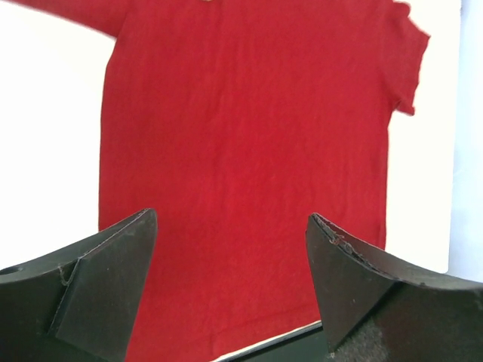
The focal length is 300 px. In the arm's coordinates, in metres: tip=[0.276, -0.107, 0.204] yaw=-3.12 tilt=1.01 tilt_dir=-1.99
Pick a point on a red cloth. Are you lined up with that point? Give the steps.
Red cloth: pixel (247, 109)
Spot straight below the gripper: (134, 199)
Offset right in the picture: about 0.137 m
Offset up in the picture: about 0.110 m
Picture right, in the arm's axes = (cos(yaw), sin(yaw)) = (cos(-3.12), sin(-3.12)) = (-1.000, -0.022)
Picture up, in the arm's axes = (-sin(yaw), cos(yaw)) = (0.022, -1.000)
Move = offset right * picture right + offset up * picture up = 0.137 * (-1.000, -0.022) + 0.110 * (0.022, -1.000) = (-0.135, -0.113) m
New position = tip + move = (0.276, -0.107) + (-0.135, -0.113) = (0.141, -0.220) m
Length of the move = sqrt((-0.135)^2 + (-0.113)^2) = 0.176 m
Lined up (within 0.02 m)? 0.176 >= 0.02, so no
